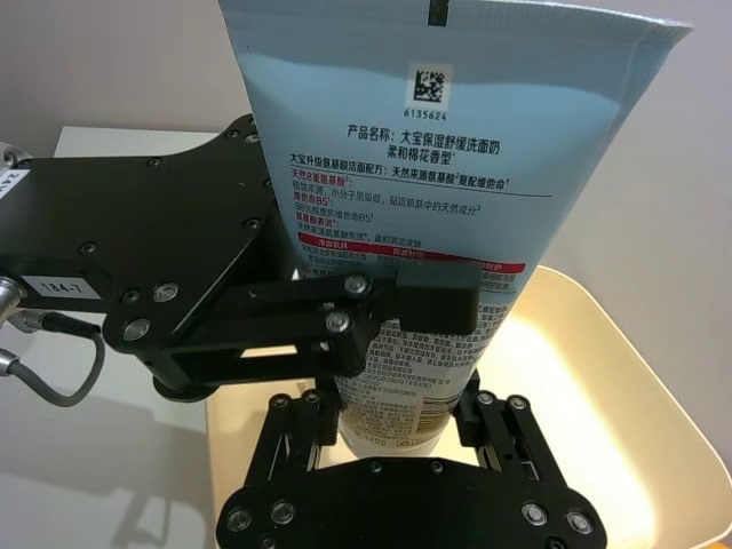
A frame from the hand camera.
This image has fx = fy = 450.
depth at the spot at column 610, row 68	2.8 inches
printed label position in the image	column 442, row 148
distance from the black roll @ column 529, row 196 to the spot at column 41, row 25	Not in the image
